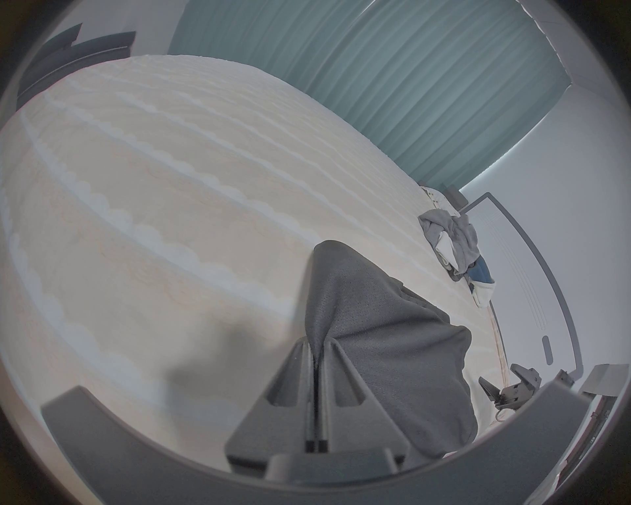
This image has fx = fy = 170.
Distance of the spot at 239,150 from the lens?
18.3 cm.
distance from the spot at 267,141 to the spot at 188,155?
13.1 cm.
Is the spot at 267,141 nearer to the camera than the spot at 295,277, or the other way round?
The spot at 295,277.
What's the camera depth reading for the spot at 452,262?
39.7 cm.
What depth would a depth sensor at the camera report for the spot at 425,134?
110.9 cm.
I'd like to know the distance between the spot at 429,155 and the spot at 425,134.
20.4 cm.
Find the distance between the spot at 429,155 and the camera.
123.5 cm.
how far away is the spot at 188,155 from the camera in this shot
13.6 cm.
